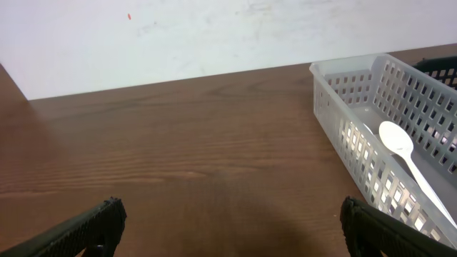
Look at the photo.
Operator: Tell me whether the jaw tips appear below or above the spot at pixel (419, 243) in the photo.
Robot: In the photo, the jaw tips are above the spot at pixel (419, 243).
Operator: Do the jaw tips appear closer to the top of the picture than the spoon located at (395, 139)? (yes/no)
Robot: No.
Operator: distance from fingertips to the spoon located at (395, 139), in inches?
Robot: Distance is 12.7 inches.
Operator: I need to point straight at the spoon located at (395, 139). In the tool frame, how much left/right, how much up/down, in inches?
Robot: Move 9.0 inches to the right and 3.2 inches down.
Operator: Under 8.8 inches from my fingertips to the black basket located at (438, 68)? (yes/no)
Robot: No.
